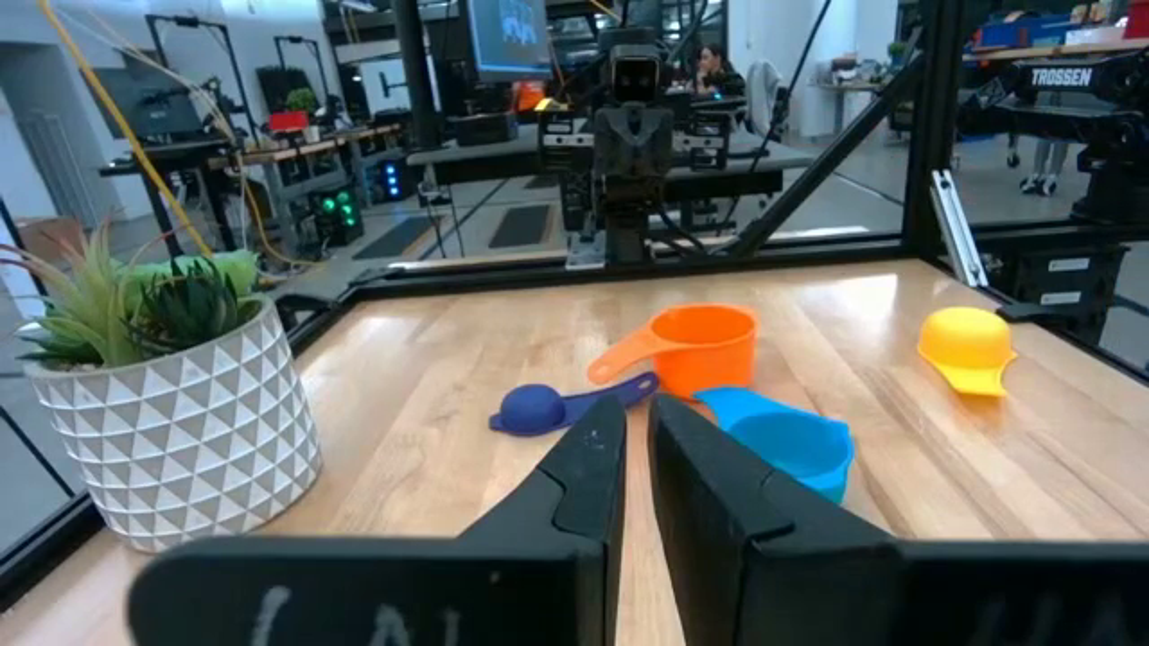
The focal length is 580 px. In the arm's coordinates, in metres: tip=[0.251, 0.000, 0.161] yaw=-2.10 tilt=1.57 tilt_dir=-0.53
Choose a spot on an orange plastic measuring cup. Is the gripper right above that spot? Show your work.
Orange plastic measuring cup: pixel (695, 361)
Going straight down, the gripper lands: below the image
Offset right in the image ≈ 0.062 m
Offset up in the image ≈ 0.299 m
Image right, in the arm's axes = (cos(yaw), sin(yaw)) = (cos(-2.10), sin(-2.10)) = (-0.505, -0.863)
Image up, in the arm's axes = (-sin(yaw), cos(yaw)) = (0.863, -0.505)
Move = offset right × image right + offset up × image up = 0.062 × (-0.505, -0.863) + 0.299 × (0.863, -0.505) = (0.227, -0.205) m
New position = tip + move = (0.251, 0.000) + (0.227, -0.205) = (0.478, -0.205) m
Distance to move = √(0.227² + (-0.205)²) = 0.306 m
Lined up (within 0.02 m)? 0.306 ≥ 0.02, so no
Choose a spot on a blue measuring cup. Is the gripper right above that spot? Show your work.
Blue measuring cup: pixel (799, 440)
Going straight down, the gripper lands: below the image
Offset right in the image ≈ 0.108 m
Offset up in the image ≈ 0.208 m
Image right, in the arm's axes = (cos(yaw), sin(yaw)) = (cos(-2.10), sin(-2.10)) = (-0.505, -0.863)
Image up, in the arm's axes = (-sin(yaw), cos(yaw)) = (0.863, -0.505)
Move = offset right × image right + offset up × image up = 0.108 × (-0.505, -0.863) + 0.208 × (0.863, -0.505) = (0.125, -0.198) m
New position = tip + move = (0.251, 0.000) + (0.125, -0.198) = (0.376, -0.198) m
Distance to move = √(0.125² + (-0.198)²) = 0.234 m
Lined up (within 0.02 m)? 0.234 ≥ 0.02, so no
